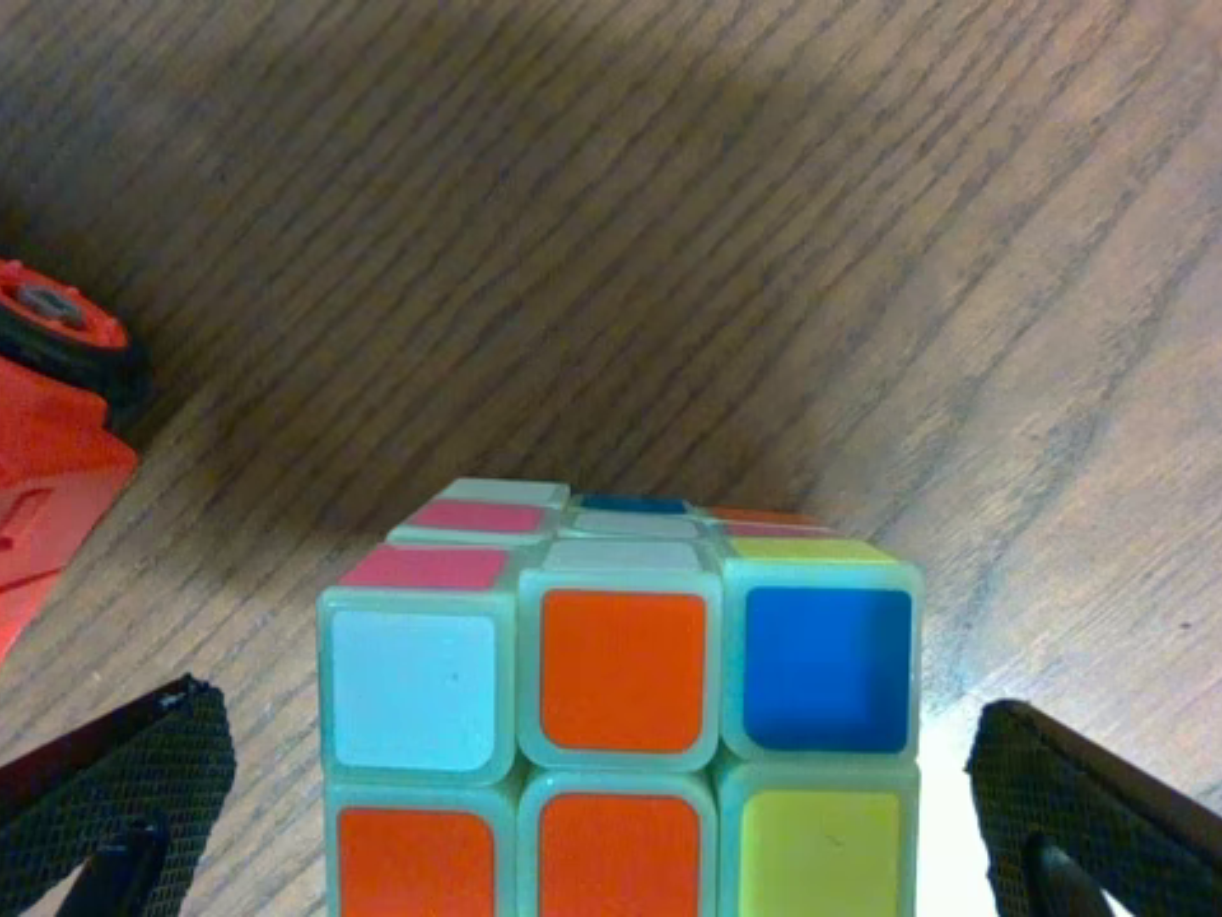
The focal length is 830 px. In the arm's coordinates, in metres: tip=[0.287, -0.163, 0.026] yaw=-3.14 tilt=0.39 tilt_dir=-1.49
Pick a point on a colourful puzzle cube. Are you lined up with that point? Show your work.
Colourful puzzle cube: at (818, 824)
Where the gripper would land: (591, 758)
Error right in the image ~ 0.022 m
Error up in the image ~ 0.002 m
Image right, in the arm's axes = (cos(yaw), sin(yaw)) = (cos(-3.14), sin(-3.14)) = (-1.000, -0.002)
Image up, in the arm's axes = (-sin(yaw), cos(yaw)) = (0.002, -1.000)
Move = error right * image right + error up * image up = 0.022 * (-1.000, -0.002) + 0.002 * (0.002, -1.000) = (-0.022, -0.002) m
Target = tip + move = (0.287, -0.163) + (-0.022, -0.002) = (0.265, -0.165) m
Length of the move = sqrt((-0.022)**2 + (-0.002)**2) = 0.022 m
Lined up (within 0.02 m)? 0.022 >= 0.02, so no
